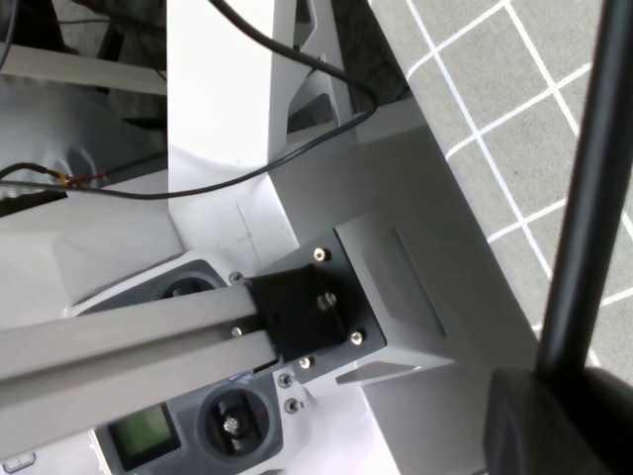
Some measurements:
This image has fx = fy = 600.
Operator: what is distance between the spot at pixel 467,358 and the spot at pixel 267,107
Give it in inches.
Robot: 11.1 in
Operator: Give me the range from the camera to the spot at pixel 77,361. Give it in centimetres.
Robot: 21.4 cm
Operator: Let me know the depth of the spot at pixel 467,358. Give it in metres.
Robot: 0.538 m
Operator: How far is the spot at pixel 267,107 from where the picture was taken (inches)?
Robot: 17.3 in
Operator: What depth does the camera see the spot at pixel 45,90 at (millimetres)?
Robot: 962 mm
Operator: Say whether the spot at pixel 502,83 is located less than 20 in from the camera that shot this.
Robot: yes
